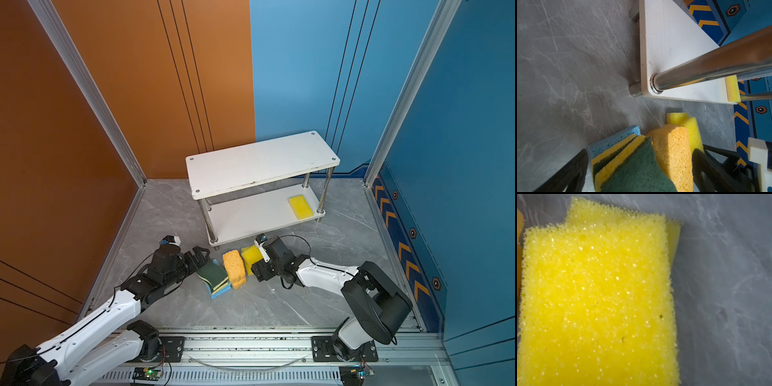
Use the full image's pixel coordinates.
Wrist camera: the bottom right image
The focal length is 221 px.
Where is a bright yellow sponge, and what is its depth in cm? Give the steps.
Position in the image: (597, 321)
Endpoints: (517, 345), (677, 345)
Size in the image = 677 - 517 = 160 px
Physical size: about 6.8 cm
Depth = focal length * physical size / size in the image = 221 * 6.8 / 160 = 9.4 cm
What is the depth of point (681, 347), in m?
0.130
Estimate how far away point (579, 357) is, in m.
0.091
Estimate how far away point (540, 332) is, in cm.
9.4
